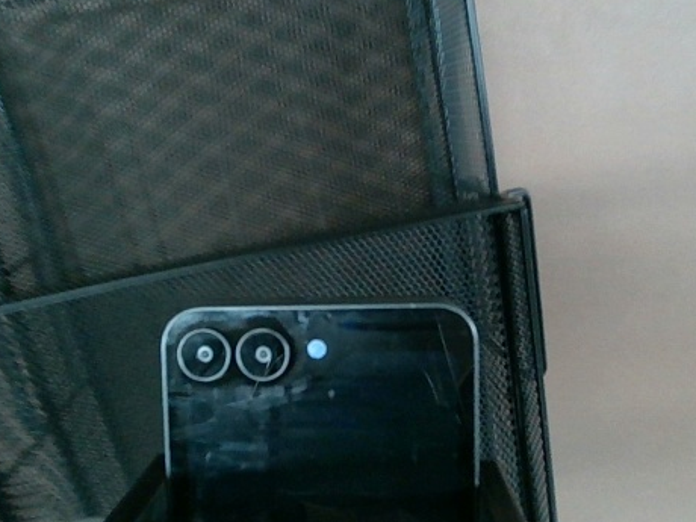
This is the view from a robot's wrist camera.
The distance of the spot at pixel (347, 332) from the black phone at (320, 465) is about 33 millimeters.
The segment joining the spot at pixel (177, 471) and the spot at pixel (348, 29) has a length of 284 millimeters.
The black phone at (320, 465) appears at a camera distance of 142 millimeters.
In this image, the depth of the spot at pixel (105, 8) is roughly 333 millimeters.
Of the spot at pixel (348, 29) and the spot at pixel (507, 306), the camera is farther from the spot at pixel (348, 29).
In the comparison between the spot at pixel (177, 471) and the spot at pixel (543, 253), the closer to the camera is the spot at pixel (177, 471).
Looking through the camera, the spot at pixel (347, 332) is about 142 millimeters away.
